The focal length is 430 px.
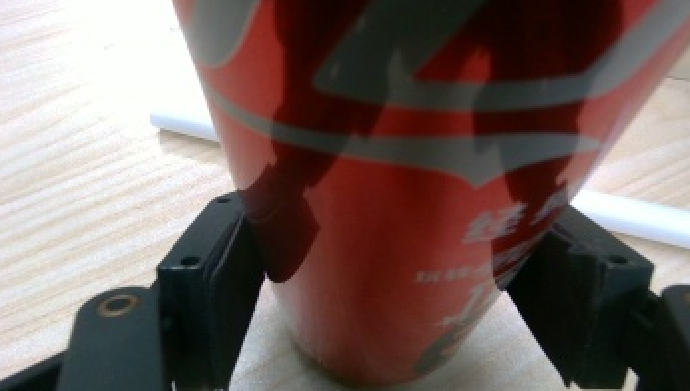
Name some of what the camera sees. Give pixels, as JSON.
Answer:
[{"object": "can", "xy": [407, 178]}]

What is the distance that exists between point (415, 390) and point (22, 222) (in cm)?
13.7

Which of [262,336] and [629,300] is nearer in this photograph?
[629,300]

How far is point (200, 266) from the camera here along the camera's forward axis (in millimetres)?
69

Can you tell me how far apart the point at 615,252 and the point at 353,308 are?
0.147ft

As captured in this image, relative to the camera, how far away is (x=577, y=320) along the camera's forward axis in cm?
7.4

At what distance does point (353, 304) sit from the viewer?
0.227ft

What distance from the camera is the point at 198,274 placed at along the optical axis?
0.223 feet

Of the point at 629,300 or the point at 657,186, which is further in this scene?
the point at 657,186

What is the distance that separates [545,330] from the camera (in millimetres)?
83

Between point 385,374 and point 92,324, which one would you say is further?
point 385,374

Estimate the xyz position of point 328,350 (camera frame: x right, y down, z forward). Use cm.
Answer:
(-0.3, 3.1, 8.6)

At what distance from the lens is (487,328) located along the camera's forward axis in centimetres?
12.4

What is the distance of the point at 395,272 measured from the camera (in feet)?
0.198

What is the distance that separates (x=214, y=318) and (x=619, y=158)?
15.5 cm

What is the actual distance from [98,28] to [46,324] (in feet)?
0.476

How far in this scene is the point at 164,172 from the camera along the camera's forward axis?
0.513ft

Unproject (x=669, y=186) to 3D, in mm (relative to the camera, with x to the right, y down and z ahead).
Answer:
(115, -3, 151)
